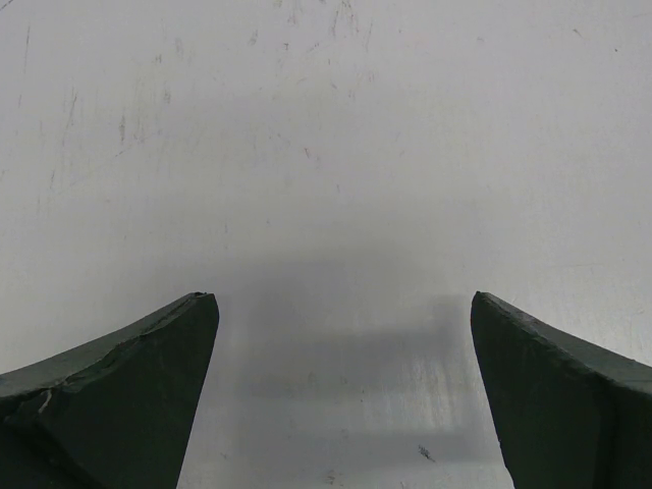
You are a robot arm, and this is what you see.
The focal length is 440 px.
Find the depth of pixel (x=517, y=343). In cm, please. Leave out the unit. 10.7
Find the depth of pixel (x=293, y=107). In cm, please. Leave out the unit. 21.1
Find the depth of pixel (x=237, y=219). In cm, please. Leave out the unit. 20.0
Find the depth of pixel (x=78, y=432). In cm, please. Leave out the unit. 7.7
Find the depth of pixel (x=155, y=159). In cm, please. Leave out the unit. 21.6
